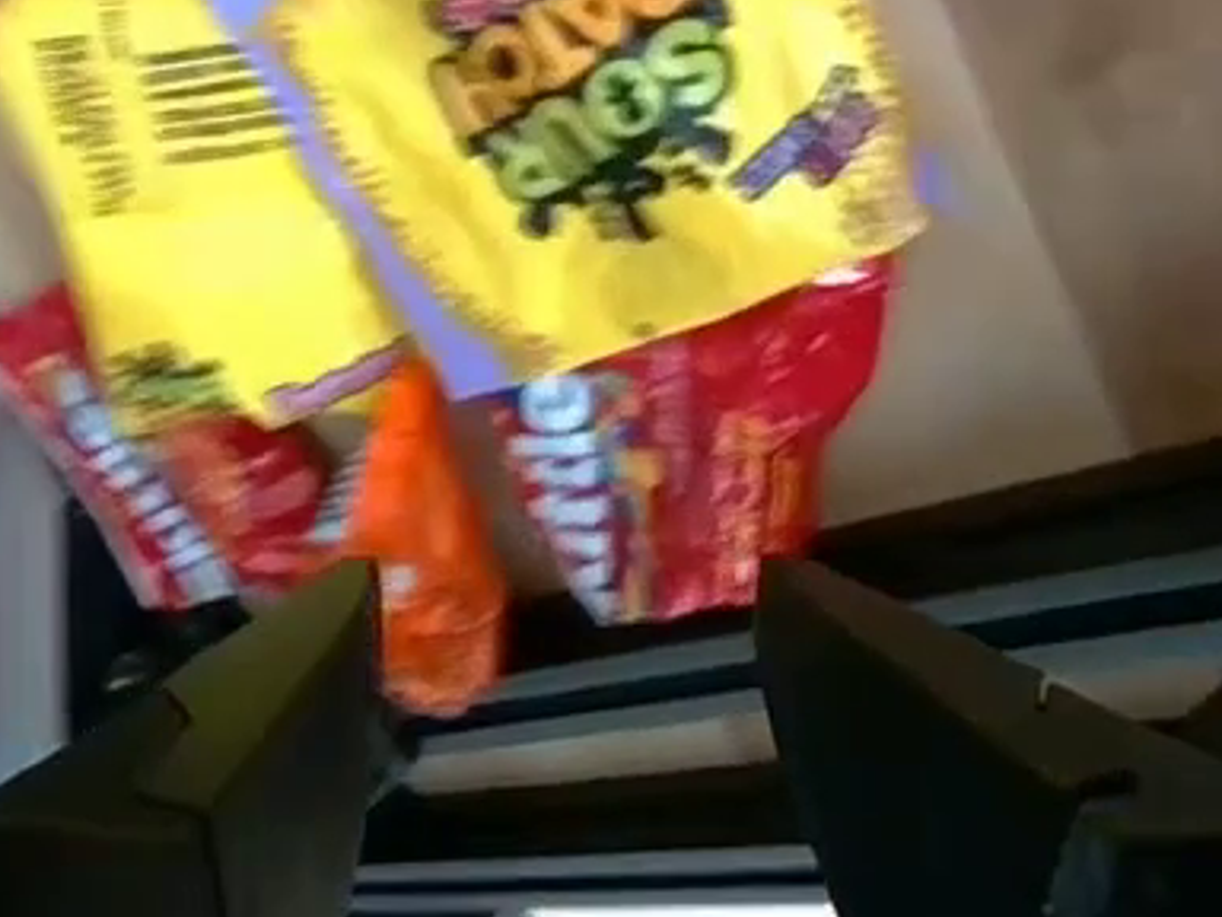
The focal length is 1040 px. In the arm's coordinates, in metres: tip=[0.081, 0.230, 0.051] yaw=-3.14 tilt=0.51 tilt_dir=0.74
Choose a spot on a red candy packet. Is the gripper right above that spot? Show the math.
Red candy packet: at (663, 440)
Going straight down, the gripper lands at: (695, 353)
Gap right in the picture ~ -0.003 m
Gap up in the picture ~ -0.015 m
Picture right, in the arm's axes = (cos(yaw), sin(yaw)) = (cos(-3.14), sin(-3.14)) = (-1.000, -0.002)
Picture up, in the arm's axes = (-sin(yaw), cos(yaw)) = (0.002, -1.000)
Move = gap right * picture right + gap up * picture up = -0.003 * (-1.000, -0.002) + (-0.015) * (0.002, -1.000) = (0.003, 0.015) m
New position = tip + move = (0.081, 0.230) + (0.003, 0.015) = (0.084, 0.245) m
Distance to move = sqrt(0.003**2 + 0.015**2) = 0.015 m
Lined up (within 0.02 m)? 0.015 < 0.02, so yes
